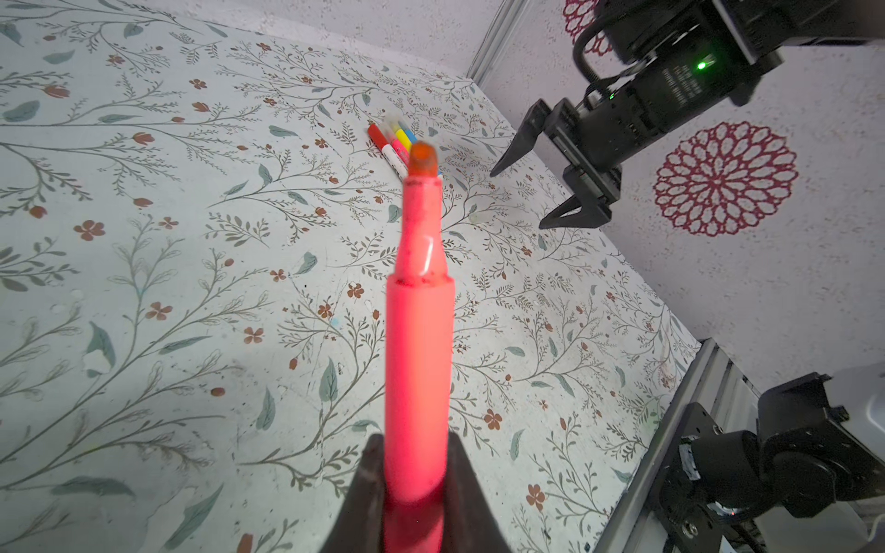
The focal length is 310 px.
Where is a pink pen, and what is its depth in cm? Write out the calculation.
Pixel: (420, 344)
Endpoints: (385, 347), (452, 347)
Apparent span = 452 - 385 = 67 px
Real span ≈ 1.4 cm
Depth = focal length × real span / apparent span = 310 × 1.4 / 67 = 6.5 cm
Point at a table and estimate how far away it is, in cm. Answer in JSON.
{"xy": [143, 287], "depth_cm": 22.1}
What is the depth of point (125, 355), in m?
0.196
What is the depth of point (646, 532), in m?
0.290
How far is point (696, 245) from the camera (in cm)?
55.0
